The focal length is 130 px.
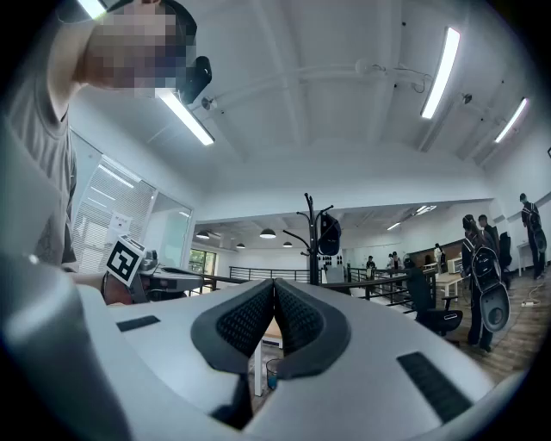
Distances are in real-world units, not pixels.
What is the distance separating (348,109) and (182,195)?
11.876 feet

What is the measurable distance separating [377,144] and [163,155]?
443.0cm

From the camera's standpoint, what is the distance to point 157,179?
1894mm

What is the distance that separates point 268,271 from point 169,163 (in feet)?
19.22

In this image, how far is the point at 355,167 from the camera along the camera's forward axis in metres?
2.14

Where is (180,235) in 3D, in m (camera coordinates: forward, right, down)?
(2.421, -2.038, 0.372)

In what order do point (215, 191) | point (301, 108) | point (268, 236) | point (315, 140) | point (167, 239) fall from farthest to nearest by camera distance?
point (268, 236), point (215, 191), point (315, 140), point (167, 239), point (301, 108)

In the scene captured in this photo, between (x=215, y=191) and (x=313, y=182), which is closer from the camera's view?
(x=313, y=182)

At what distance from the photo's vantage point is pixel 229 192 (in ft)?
9.16

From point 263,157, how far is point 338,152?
5.381ft

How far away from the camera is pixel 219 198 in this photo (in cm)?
281.6

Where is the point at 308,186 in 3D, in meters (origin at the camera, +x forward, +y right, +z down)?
(2.280, 0.600, -0.576)

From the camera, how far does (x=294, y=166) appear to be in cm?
252.7

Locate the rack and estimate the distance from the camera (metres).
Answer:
(312, 249), 0.749 metres

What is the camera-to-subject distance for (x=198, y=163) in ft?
9.00

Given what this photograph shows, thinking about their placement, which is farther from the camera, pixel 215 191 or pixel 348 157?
pixel 215 191

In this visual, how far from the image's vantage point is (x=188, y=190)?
2569mm

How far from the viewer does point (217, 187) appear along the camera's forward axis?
298.0 centimetres
